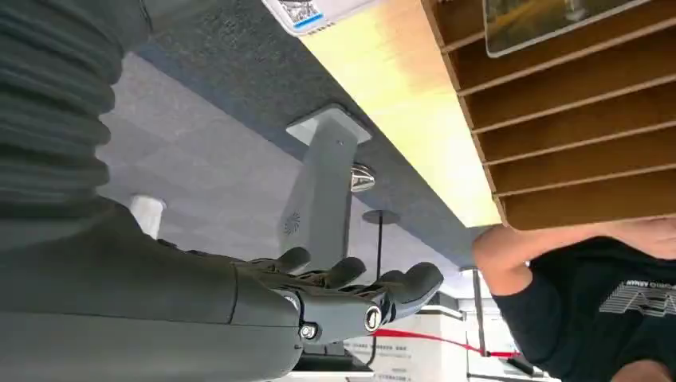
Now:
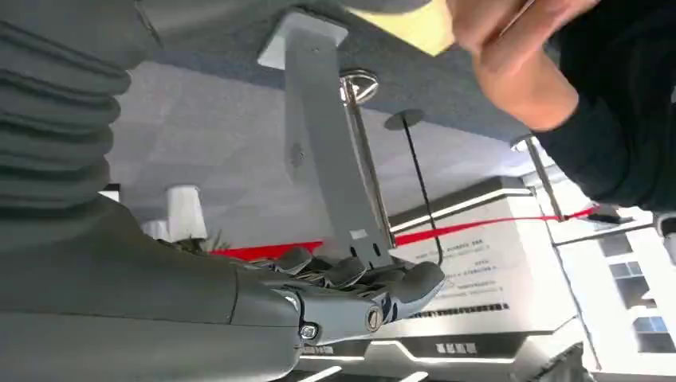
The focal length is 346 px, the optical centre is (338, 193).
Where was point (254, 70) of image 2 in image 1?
[278, 133]
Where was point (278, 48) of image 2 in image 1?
[310, 128]
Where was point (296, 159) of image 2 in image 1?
[290, 227]
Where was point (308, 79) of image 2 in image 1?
[326, 164]
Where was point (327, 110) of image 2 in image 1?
[334, 192]
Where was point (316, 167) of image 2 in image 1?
[308, 243]
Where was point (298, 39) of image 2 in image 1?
[330, 128]
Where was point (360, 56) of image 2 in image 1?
[371, 157]
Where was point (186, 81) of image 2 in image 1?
[214, 118]
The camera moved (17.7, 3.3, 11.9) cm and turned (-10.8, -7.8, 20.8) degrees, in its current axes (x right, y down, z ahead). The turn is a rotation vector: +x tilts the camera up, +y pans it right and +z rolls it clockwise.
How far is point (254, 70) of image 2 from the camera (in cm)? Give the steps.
In image 1: (278, 133)
Lens distortion: small
Without the rotation = (278, 133) rotated by (10.8, 7.8, -20.8) degrees = (293, 84)
Parallax in x = 293 - 254 = 39 px
Pixels from centre = 293 - 338 = -45 px
Depth = (focal length * move right - pixels from centre * move ahead) / parallax = (346 * 17.7 - (-45) * 11.9) / 39 = (6124.2 - (-535.5)) / 39 = 6659.7 / 39 = 170.8 cm
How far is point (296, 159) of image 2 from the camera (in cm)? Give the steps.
In image 1: (290, 227)
Lens distortion: small
Without the rotation = (290, 227) rotated by (10.8, 7.8, -20.8) degrees = (340, 169)
Parallax in x = 340 - 296 = 44 px
Pixels from centre = 340 - 338 = 2 px
Depth = (focal length * move right - pixels from centre * move ahead) / parallax = (346 * 17.7 - 2 * 11.9) / 44 = (6124.2 - 23.8) / 44 = 6100.4 / 44 = 138.6 cm
